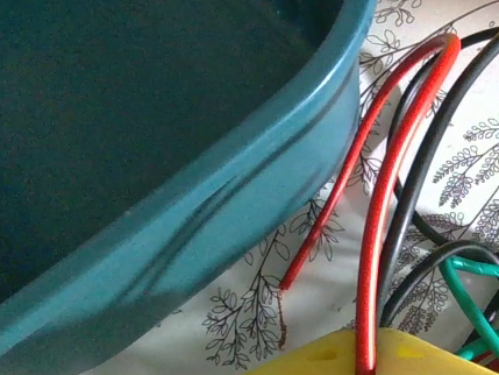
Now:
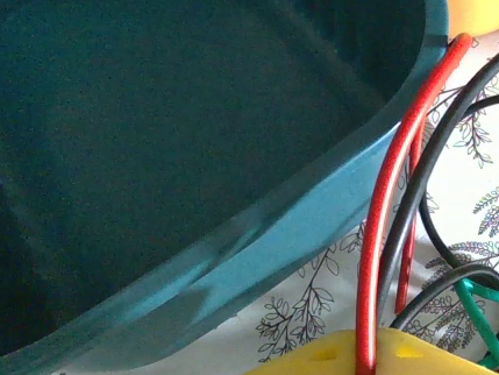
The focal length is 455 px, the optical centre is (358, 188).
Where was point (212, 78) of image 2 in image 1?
[143, 50]
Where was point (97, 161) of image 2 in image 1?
[20, 151]
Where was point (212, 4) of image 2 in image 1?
out of view
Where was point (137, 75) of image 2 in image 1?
[60, 51]
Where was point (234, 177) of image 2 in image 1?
[171, 159]
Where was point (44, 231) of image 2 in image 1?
out of view
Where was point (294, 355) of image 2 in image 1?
on the gripper
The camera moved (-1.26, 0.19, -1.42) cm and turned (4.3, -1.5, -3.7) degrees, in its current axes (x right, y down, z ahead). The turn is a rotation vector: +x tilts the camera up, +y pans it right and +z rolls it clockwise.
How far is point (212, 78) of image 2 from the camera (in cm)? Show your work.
Same point in image 1: (143, 50)
Lens distortion: small
Without the rotation = (143, 50) rotated by (-4.3, 1.5, 3.7) degrees = (170, 75)
Disparity in x = 170 - 212 = -42 px
Pixels from centre = 170 - 358 = -188 px
Depth = (focal length * move right - pixels from centre * move ahead) / disparity = (455 * (-1.26) - (-188) * (-1.42)) / (-42) = (-573.3 - 266.96) / (-42) = -840.26 / (-42) = 20.0 cm
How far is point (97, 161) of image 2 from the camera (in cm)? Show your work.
Same point in image 1: (20, 151)
Lens distortion: too large to triangulate
Depth ≈ 18.1 cm
